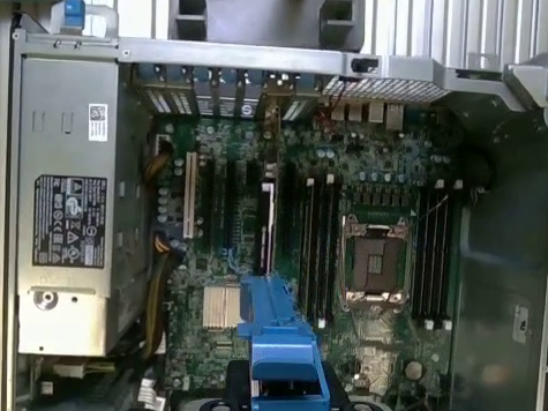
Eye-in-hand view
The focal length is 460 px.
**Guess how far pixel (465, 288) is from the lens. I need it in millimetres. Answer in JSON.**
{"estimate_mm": 484}

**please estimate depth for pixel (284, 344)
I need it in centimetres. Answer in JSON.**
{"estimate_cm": 12.5}

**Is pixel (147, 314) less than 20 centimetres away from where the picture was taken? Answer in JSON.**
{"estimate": false}

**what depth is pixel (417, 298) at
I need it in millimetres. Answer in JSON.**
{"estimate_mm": 490}

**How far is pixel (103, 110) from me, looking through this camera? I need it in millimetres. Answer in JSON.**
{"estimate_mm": 315}

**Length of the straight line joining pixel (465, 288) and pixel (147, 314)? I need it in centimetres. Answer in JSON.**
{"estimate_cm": 32.7}

